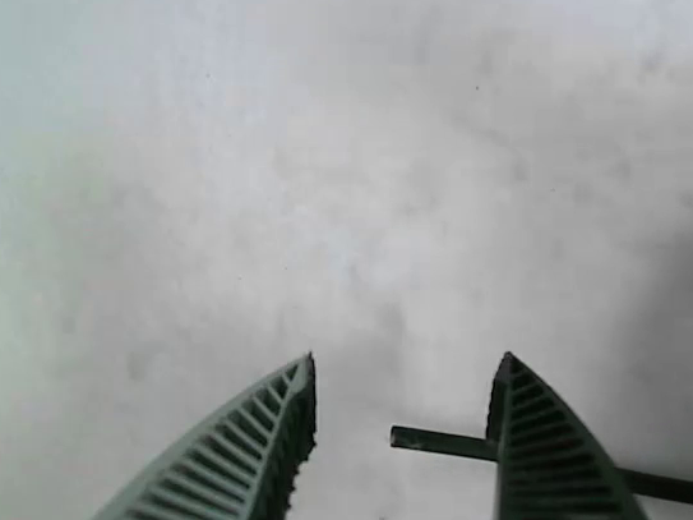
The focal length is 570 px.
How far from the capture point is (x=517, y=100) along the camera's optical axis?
0.572 ft

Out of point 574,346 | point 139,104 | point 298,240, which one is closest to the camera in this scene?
point 574,346

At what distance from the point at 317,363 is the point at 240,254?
43mm

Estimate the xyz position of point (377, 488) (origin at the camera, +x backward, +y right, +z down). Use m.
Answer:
(-0.157, 0.008, 0.062)

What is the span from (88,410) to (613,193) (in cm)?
17.0

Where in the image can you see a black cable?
(440, 442)

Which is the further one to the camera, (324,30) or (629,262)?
(324,30)

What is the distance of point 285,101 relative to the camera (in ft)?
0.63

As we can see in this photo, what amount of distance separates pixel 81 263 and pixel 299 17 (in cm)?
11.2

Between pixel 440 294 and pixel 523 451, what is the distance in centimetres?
7.1

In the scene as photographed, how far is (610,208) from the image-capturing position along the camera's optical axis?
0.16 m

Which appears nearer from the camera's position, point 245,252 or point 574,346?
point 574,346

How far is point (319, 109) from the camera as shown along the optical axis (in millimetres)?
189

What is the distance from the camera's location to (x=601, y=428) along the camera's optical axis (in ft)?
0.49

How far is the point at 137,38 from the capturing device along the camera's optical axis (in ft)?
0.70

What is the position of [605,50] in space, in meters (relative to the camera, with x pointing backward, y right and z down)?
(-0.172, 0.077, -0.062)

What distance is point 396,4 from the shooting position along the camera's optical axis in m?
0.19

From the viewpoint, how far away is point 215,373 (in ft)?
0.57
